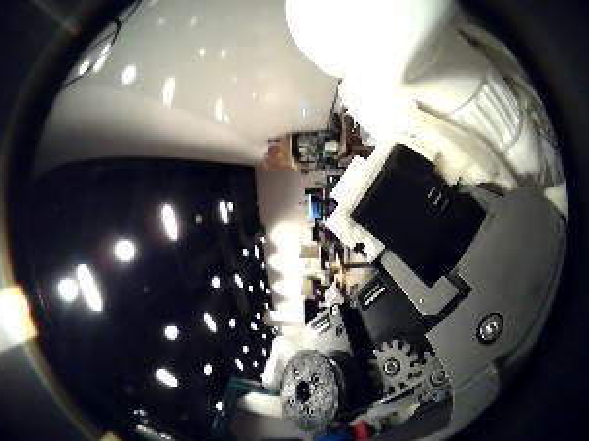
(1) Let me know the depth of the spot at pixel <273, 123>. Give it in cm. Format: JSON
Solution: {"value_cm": 164.2}
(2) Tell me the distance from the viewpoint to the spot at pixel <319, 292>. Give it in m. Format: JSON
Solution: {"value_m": 2.398}
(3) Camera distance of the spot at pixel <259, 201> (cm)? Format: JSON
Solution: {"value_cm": 693.3}
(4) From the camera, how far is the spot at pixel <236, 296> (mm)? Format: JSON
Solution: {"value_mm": 4908}
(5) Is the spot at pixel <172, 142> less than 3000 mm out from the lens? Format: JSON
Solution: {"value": true}
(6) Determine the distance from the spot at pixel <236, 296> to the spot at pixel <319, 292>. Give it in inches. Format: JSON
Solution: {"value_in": 154.4}
